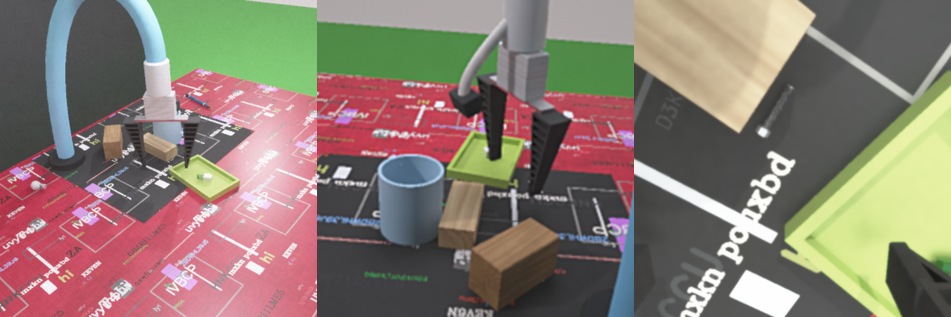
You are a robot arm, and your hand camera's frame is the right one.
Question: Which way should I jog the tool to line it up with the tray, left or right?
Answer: right

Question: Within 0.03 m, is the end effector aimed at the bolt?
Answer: no

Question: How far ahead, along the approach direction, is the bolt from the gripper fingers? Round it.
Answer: 0.02 m

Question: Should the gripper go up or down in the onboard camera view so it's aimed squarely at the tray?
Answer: up

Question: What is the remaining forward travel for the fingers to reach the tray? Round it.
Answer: 0.02 m

